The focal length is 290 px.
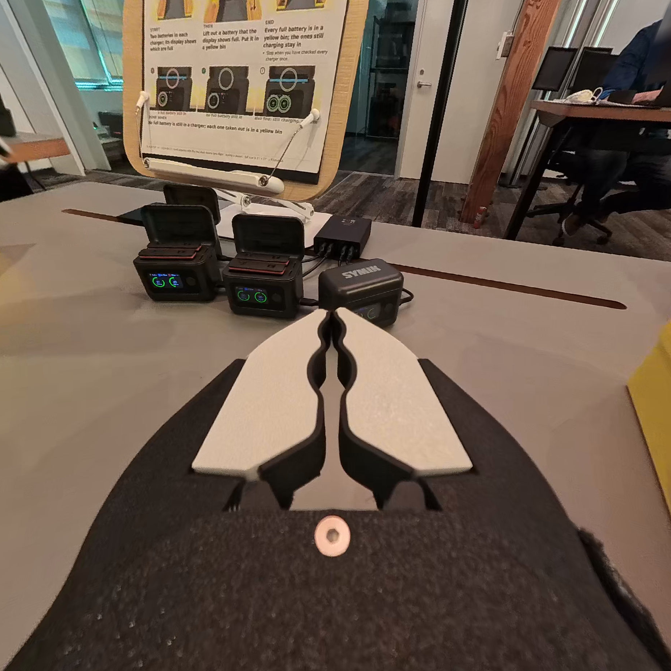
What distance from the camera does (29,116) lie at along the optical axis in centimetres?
298.6

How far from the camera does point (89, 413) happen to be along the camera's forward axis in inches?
8.68

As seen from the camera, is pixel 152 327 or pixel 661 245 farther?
pixel 661 245

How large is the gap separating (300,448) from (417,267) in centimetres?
38.6

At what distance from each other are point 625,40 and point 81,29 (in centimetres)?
570.7

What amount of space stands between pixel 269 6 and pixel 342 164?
4.11 m

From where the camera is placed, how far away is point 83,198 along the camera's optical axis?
1.983ft

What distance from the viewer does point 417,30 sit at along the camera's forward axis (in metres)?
2.76

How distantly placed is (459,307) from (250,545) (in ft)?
1.11

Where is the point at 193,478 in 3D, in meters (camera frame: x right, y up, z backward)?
(-0.030, -0.030, -0.062)

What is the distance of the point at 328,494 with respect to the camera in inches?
7.20

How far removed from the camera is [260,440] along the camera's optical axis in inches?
2.76

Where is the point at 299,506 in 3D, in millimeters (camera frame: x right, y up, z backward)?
(-22, -103, -177)

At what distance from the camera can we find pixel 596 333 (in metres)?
0.31

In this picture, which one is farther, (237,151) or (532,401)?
(237,151)

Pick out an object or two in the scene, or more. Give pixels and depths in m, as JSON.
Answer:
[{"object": "black power hub", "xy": [342, 233], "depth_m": 0.430}, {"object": "grey table", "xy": [97, 359], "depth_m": 0.262}, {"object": "wooden easel", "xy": [129, 107], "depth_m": 0.405}, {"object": "printed instruction sheet", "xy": [241, 77], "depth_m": 0.339}]

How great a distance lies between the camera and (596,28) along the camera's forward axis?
8.859 feet

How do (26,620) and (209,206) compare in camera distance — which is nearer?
(26,620)
